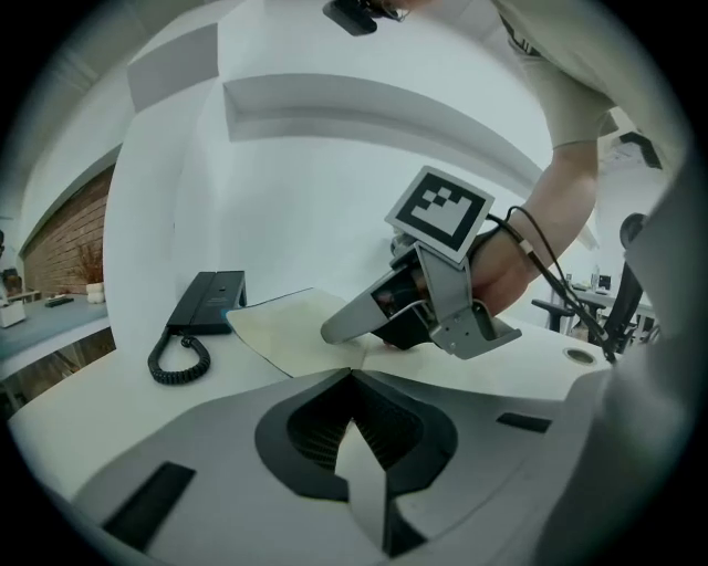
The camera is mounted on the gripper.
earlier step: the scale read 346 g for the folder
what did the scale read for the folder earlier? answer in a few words 346 g
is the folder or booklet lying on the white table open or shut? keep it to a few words lying open
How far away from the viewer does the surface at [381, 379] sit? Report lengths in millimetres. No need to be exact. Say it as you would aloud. Ninety-one millimetres.
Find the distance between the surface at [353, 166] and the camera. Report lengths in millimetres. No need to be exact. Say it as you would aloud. Four hundred ninety-seven millimetres.
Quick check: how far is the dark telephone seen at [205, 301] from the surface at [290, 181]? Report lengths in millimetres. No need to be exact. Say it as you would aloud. Four hundred twenty-four millimetres.
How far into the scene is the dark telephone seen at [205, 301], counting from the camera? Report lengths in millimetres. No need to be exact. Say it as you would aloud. Two hundred fifty-five millimetres.
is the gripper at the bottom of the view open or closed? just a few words it looks open
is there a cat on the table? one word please no
